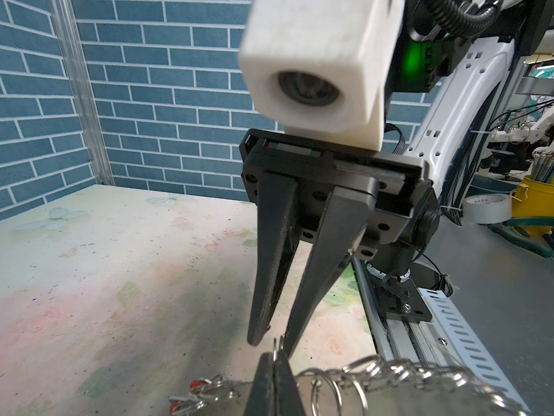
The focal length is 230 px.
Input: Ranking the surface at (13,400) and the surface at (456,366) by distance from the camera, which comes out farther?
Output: surface at (456,366)
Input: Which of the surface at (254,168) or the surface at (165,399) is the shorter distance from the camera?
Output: surface at (254,168)
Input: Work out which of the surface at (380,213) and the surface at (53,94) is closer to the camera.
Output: surface at (380,213)
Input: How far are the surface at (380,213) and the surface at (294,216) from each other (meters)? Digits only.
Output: 0.042
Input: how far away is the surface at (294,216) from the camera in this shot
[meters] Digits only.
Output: 0.116
